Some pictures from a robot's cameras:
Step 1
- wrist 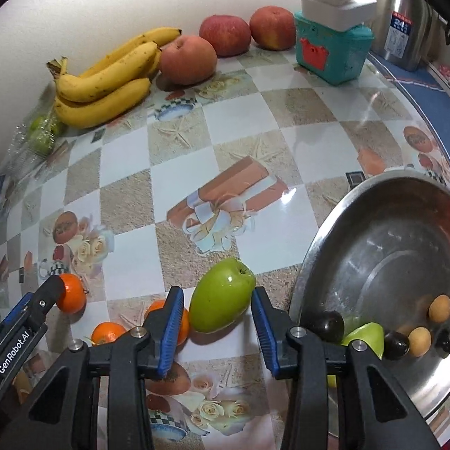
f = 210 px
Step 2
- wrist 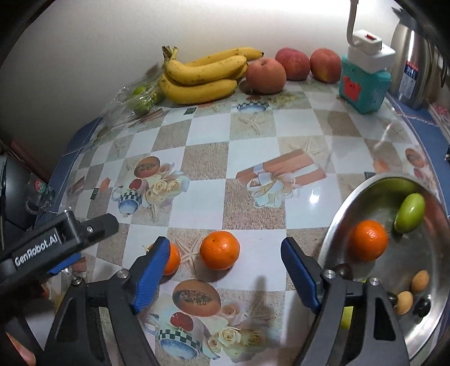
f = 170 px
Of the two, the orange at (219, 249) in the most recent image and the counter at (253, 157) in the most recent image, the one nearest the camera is the orange.
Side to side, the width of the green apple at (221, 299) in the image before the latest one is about 3.6cm.
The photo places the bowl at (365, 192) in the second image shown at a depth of 12.7cm.
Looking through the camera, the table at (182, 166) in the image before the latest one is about 19.3cm away.
